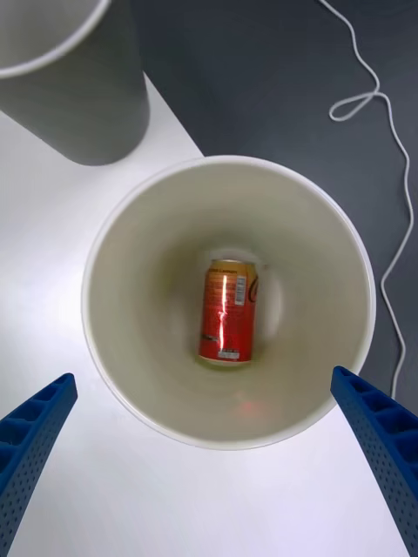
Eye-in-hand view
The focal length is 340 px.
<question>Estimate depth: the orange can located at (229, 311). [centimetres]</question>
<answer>38.8 centimetres</answer>
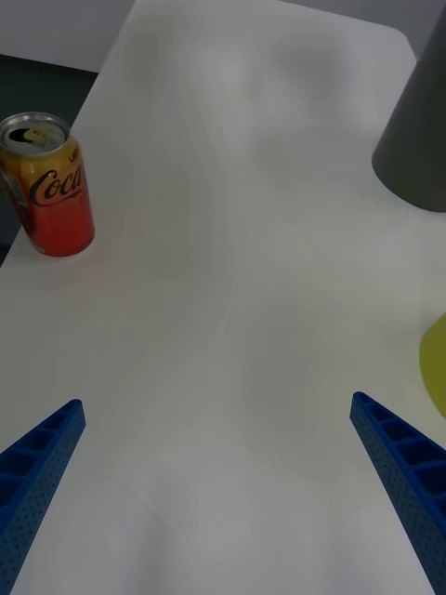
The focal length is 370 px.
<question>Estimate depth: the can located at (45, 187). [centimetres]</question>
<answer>29.7 centimetres</answer>
